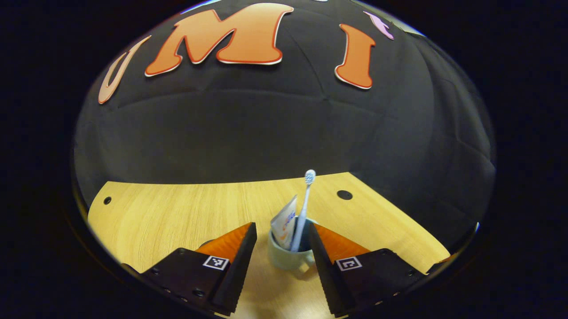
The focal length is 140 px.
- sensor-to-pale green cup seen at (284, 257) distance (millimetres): 165
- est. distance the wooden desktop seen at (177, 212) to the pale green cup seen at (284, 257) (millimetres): 322
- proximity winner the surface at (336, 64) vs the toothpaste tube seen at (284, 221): toothpaste tube seen at (284, 221)
